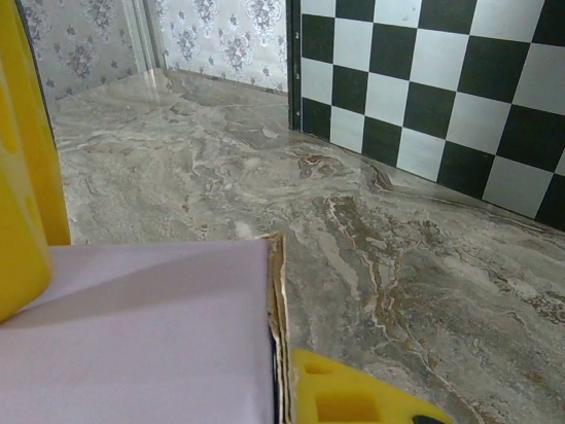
(1) How far would I have to move to get from point column 270, row 159 to point column 44, row 3 in a straight line in cm? Round it.
Solution: 44cm.
(2) how much farther is point column 364, row 192 compared to point column 315, row 367
Measure in cm. Round it.
Solution: 27cm.
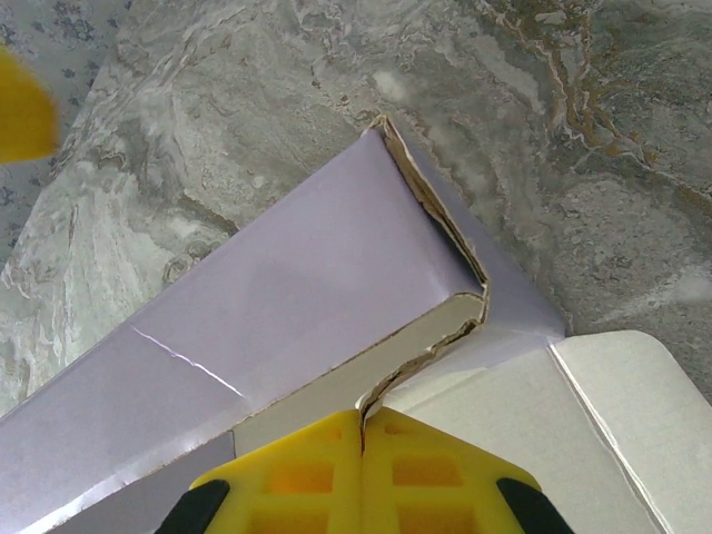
(3) How far would I have to move to get from point column 573, row 302 to point column 690, row 406 in a straight line in cm? Round it.
Solution: 6cm.
(4) how much farther is point column 181, row 115 compared to point column 372, row 267
Measure in cm. Round it.
Solution: 32cm.
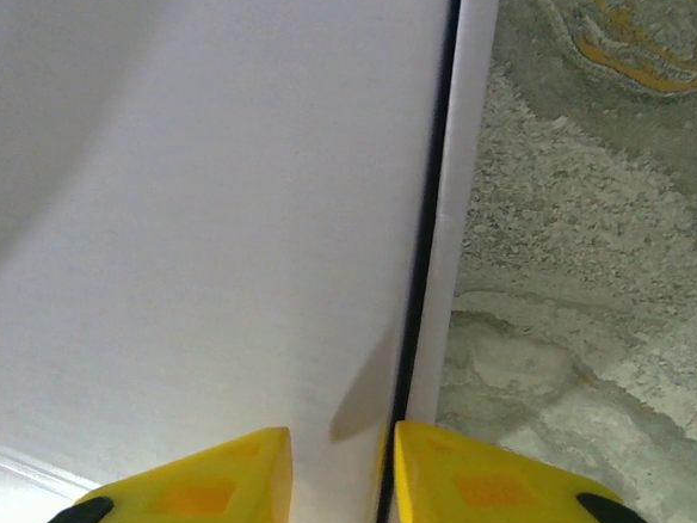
(5) How far would I have to move to get from point column 162, row 479 to point column 518, row 408 in a straight line in cm? Round it.
Solution: 10cm.
(6) how much farther is point column 333, row 505 compared to point column 603, row 67
Measure in cm. Round it.
Solution: 5cm.
